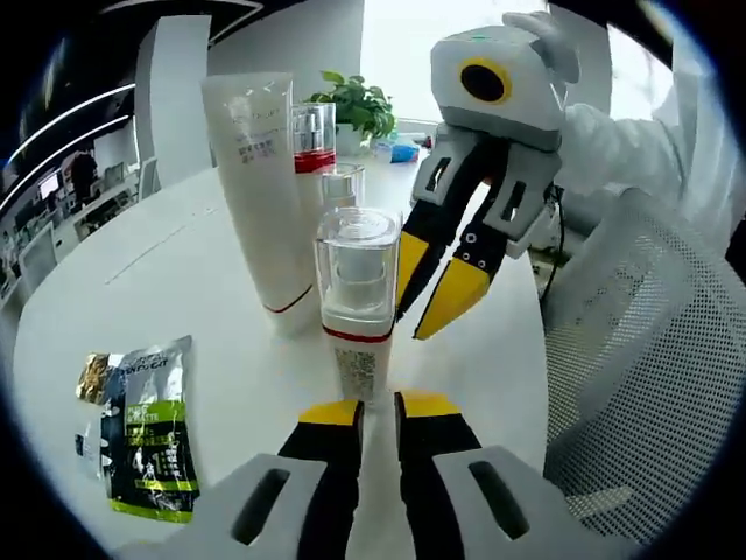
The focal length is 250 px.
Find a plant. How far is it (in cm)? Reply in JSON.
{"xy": [364, 107], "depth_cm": 72.8}
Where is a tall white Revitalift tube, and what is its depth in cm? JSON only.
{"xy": [247, 105], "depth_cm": 8.8}
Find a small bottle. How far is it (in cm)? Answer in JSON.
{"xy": [358, 238], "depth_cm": 6.9}
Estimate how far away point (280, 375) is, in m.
0.159
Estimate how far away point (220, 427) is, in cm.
11.8
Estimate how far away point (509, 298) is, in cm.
23.7
